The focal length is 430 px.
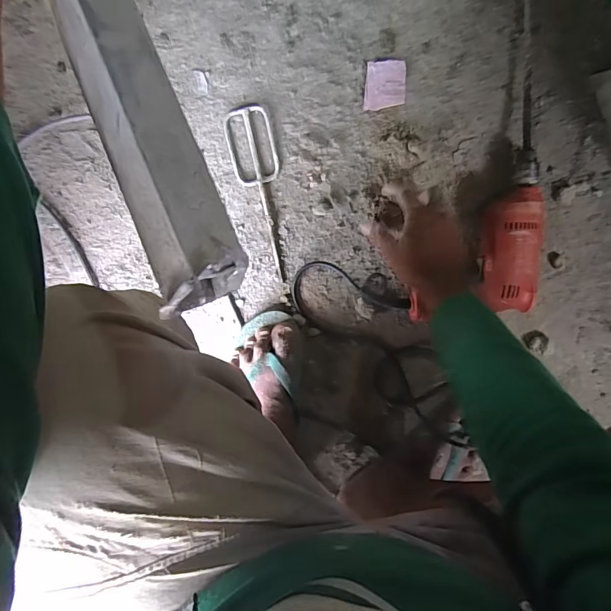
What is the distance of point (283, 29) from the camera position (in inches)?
21.82

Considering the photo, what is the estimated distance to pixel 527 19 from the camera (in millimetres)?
553

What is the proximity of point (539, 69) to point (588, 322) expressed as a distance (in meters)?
0.369

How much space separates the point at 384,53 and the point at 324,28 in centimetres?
8.7

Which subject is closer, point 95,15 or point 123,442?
point 95,15

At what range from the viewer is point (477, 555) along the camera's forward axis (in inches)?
14.34

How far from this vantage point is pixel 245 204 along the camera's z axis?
595mm

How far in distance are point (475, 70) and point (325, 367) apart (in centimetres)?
46.4

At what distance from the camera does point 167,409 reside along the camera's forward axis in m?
0.248

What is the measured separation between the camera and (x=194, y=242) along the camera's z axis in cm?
15.4

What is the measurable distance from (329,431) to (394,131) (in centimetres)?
44.8

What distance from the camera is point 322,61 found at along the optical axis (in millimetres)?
564

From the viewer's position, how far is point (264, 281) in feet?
2.004

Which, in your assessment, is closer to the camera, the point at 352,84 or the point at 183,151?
the point at 183,151

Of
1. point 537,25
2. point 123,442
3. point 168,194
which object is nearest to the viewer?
point 168,194

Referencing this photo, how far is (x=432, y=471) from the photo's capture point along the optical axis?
59.8 cm

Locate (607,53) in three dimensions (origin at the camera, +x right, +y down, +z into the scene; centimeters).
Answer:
(41.2, -34.5, 56.9)

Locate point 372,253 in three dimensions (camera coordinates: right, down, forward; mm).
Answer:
(96, -76, 610)

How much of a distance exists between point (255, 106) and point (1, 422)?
1.665ft

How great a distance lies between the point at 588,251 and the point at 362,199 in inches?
13.33

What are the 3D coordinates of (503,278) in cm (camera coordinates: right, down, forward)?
(26.2, -3.7, 56.3)

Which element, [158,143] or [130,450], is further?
[130,450]

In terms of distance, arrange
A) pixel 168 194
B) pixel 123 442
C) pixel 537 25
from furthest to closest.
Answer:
1. pixel 537 25
2. pixel 123 442
3. pixel 168 194
